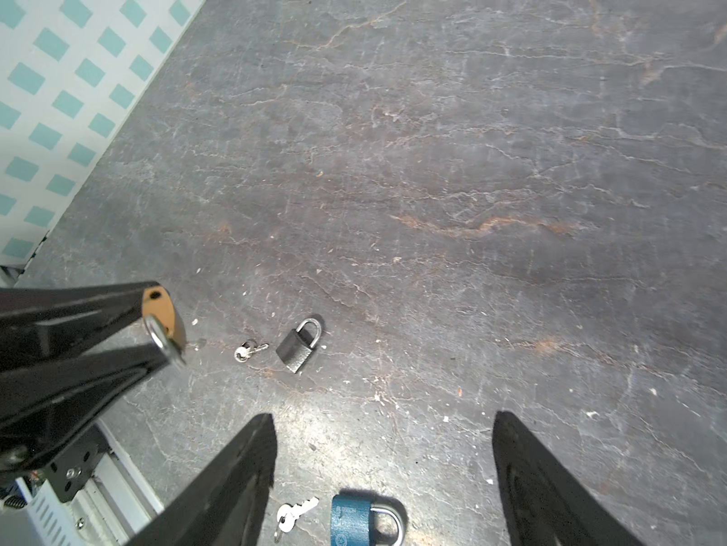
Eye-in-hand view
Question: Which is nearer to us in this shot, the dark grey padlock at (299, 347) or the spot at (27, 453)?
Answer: the spot at (27, 453)

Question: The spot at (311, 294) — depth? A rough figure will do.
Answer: 34 centimetres

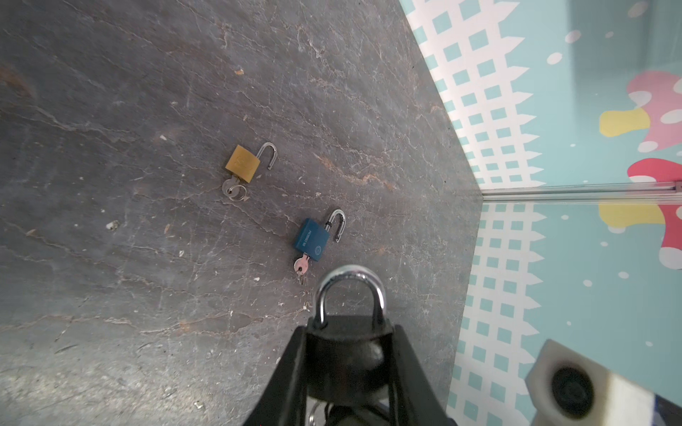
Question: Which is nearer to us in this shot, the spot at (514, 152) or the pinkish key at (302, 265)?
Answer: the pinkish key at (302, 265)

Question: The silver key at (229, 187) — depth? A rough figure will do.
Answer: 22 centimetres

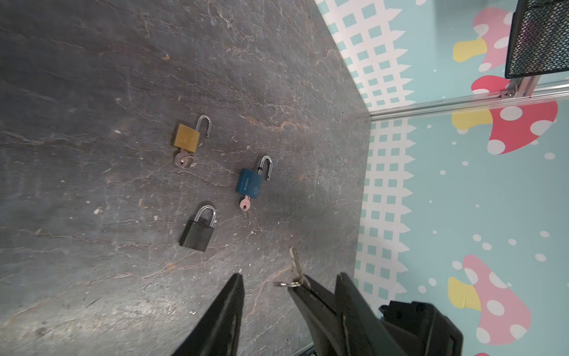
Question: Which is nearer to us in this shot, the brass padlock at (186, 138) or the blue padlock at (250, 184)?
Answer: the brass padlock

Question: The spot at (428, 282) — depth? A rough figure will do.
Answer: 61 centimetres

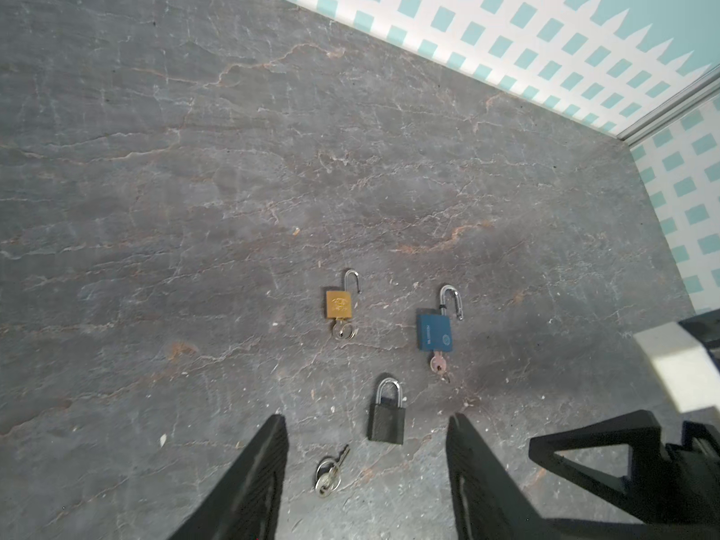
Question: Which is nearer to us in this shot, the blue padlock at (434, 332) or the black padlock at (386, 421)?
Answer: the black padlock

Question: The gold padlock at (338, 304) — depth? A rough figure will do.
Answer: 29 centimetres

